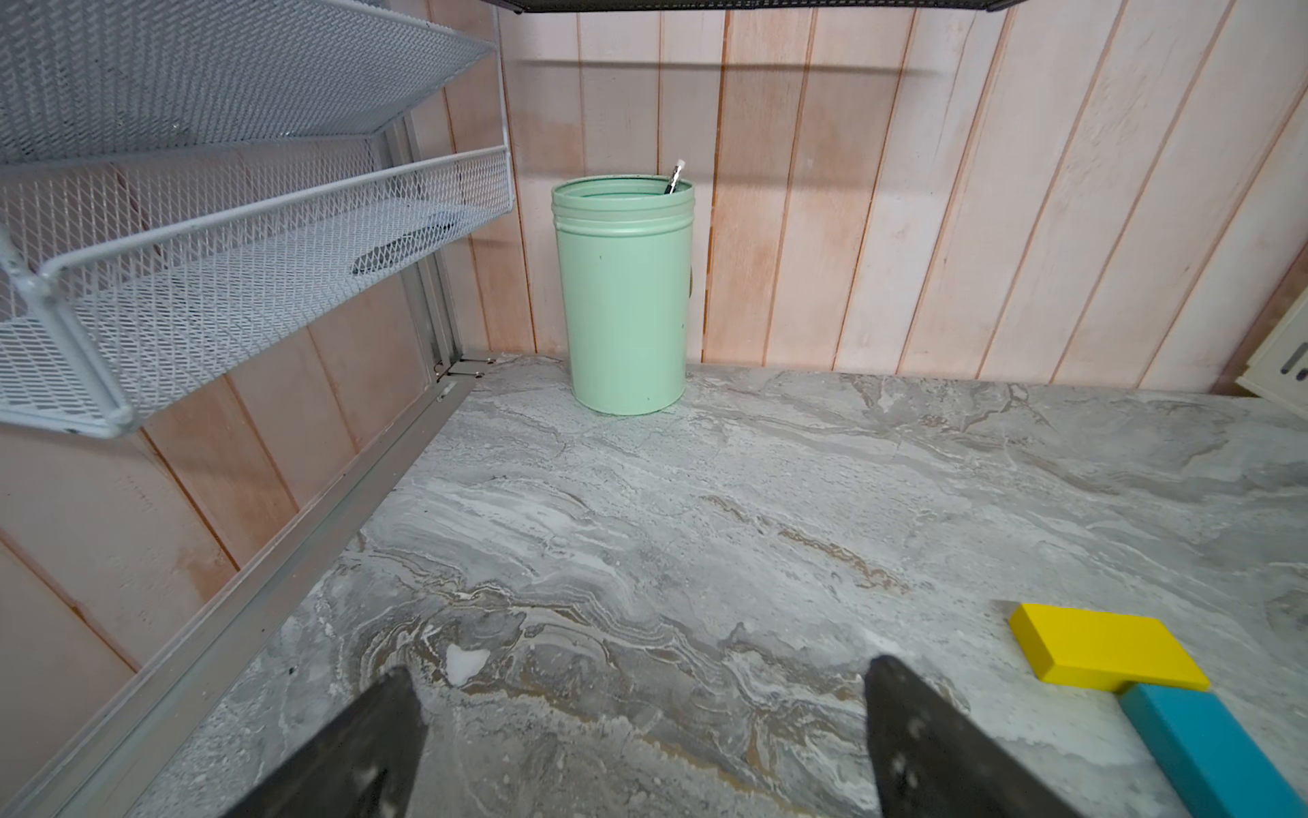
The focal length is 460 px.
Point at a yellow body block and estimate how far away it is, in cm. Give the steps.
Pixel: (1087, 649)
Edges: (1105, 690), (1114, 613)
Apparent size = √((1114 - 1105)² + (690 - 613)²) = 78 px
Real size ≈ 3.5 cm
Distance from the camera = focal length · real size / apparent size = 460 · 3.5 / 78 = 20.6 cm
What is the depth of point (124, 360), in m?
0.138
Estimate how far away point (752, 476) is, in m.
0.328
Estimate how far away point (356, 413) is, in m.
0.371
